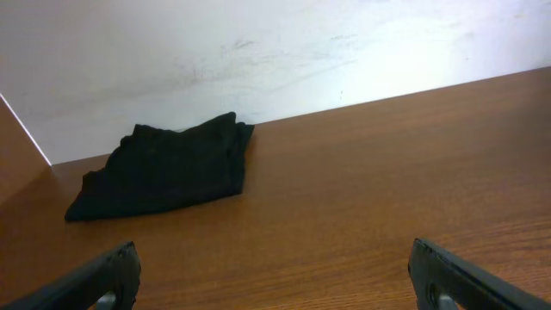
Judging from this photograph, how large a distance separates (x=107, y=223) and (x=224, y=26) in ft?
1.324

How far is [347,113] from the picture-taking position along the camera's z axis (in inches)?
23.53

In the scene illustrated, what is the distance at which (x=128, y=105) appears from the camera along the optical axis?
1.992 ft

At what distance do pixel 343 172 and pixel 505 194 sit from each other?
7.67 inches

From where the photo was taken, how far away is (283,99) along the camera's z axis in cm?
61.4

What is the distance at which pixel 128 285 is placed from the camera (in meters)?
0.088

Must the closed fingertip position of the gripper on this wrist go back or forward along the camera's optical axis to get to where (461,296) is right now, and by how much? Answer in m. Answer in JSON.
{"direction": "back", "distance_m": 0.026}

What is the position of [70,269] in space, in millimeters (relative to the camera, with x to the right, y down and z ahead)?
(-267, 146, 358)

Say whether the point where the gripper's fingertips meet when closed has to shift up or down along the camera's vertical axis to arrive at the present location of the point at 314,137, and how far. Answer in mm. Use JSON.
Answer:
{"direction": "up", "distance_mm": 70}

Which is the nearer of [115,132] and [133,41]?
[133,41]

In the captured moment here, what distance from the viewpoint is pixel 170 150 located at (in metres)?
0.539

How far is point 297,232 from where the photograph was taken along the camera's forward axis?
1.106 ft

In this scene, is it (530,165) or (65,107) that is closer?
(530,165)

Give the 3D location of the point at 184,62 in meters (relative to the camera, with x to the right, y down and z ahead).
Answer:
(-0.187, -0.192, 0.567)

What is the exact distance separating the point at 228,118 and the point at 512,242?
494 mm

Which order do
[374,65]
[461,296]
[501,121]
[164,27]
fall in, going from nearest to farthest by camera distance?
[461,296], [501,121], [164,27], [374,65]

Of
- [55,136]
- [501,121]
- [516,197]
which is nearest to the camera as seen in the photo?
[516,197]

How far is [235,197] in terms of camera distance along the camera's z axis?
1.378 feet

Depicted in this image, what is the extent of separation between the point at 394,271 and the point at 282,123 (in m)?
0.406

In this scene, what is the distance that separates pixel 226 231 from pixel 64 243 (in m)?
0.255

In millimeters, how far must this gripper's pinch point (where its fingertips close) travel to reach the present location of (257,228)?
267

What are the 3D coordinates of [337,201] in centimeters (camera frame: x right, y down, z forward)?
(8.1, 6.0, 36.8)

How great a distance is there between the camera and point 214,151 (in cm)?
48.5

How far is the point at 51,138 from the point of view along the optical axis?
64.0 centimetres

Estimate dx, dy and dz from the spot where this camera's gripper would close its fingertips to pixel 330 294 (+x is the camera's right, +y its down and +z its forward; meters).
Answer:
(0.051, 0.096, 0.165)

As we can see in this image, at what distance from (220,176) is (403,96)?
0.439 metres
